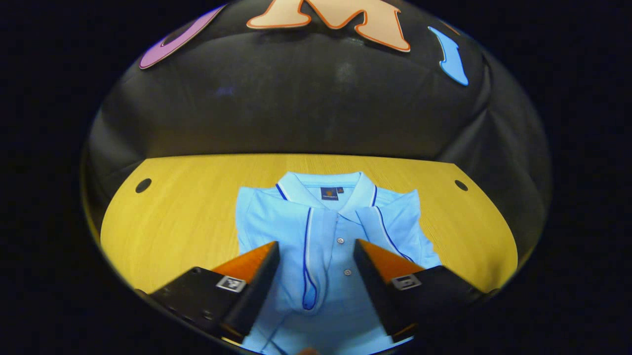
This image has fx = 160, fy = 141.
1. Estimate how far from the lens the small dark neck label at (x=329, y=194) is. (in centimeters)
about 23.4 cm
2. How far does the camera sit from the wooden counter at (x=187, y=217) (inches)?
about 6.5 in
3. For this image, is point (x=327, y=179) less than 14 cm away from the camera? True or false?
false
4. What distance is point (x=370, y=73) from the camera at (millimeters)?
about 214 mm
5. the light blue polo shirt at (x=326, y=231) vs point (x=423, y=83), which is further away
point (x=423, y=83)
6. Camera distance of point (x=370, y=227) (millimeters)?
about 175 mm
